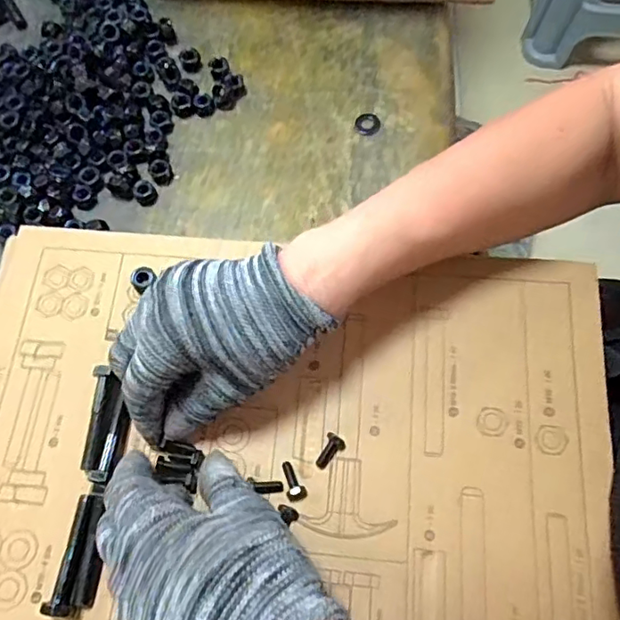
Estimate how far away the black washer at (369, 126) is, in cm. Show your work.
Edges: (354, 124), (381, 124)
Actual size: about 2.1 cm
Size in the image = 381 - 354 = 27 px
Focal length: about 570 px
Depth = focal length * actual size / size in the image = 570 * 2.1 / 27 = 44.3 cm
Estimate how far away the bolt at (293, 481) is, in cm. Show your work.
Edges: (282, 463), (302, 500)
Actual size: about 2.3 cm
Size in the image = sqrt((302 - 282)^2 + (500 - 463)^2) = 42 px
Depth = focal length * actual size / size in the image = 570 * 2.3 / 42 = 31.2 cm
